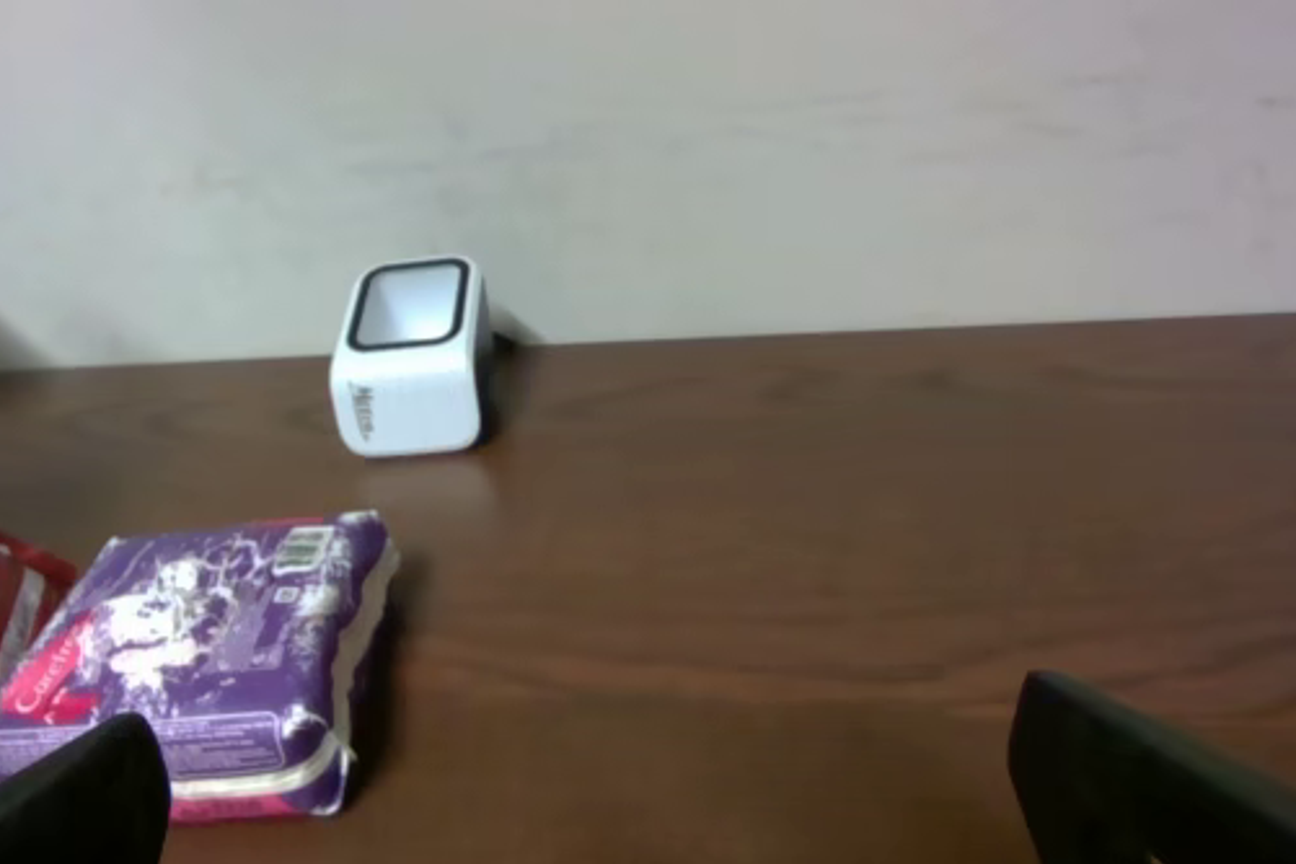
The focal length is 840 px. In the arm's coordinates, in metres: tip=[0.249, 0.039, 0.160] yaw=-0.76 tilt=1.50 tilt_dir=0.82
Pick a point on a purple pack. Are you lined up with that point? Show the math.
Purple pack: pixel (200, 658)
Where the gripper would land if it went straight down: below the picture
Error right in the picture ≈ -0.140 m
Error up in the picture ≈ 0.154 m
Picture right, in the arm's axes = (cos(yaw), sin(yaw)) = (cos(-0.76), sin(-0.76)) = (0.725, -0.689)
Picture up, in the arm's axes = (-sin(yaw), cos(yaw)) = (0.689, 0.725)
Move = error right × picture right + error up × picture up = -0.140 × (0.725, -0.689) + 0.154 × (0.689, 0.725) = (0.005, 0.208) m
Goal = tip + move = (0.249, 0.039) + (0.005, 0.208) = (0.254, 0.247) m
Distance to move = √(0.005² + 0.208²) = 0.208 m
Lined up (within 0.02 m)? 0.208 ≥ 0.02, so no
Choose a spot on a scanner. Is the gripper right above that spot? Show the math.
Scanner: pixel (412, 360)
Where the gripper would land if it went straight down: below the picture
Error right in the picture ≈ -0.103 m
Error up in the picture ≈ 0.388 m
Picture right, in the arm's axes = (cos(yaw), sin(yaw)) = (cos(-0.76), sin(-0.76)) = (0.725, -0.689)
Picture up, in the arm's axes = (-sin(yaw), cos(yaw)) = (0.689, 0.725)
Move = error right × picture right + error up × picture up = -0.103 × (0.725, -0.689) + 0.388 × (0.689, 0.725) = (0.193, 0.352) m
Goal = tip + move = (0.249, 0.039) + (0.193, 0.352) = (0.442, 0.391) m
Distance to move = √(0.193² + 0.352²) = 0.401 m
Lined up (within 0.02 m)? 0.401 ≥ 0.02, so no
